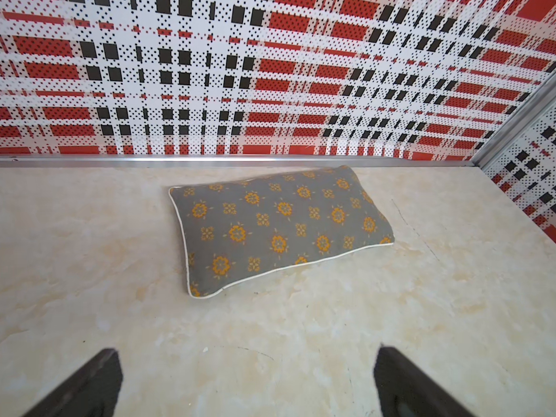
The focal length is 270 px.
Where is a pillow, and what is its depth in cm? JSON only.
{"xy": [261, 225], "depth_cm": 39.1}
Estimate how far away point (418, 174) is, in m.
0.66
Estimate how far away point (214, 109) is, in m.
0.52
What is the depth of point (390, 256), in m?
0.48
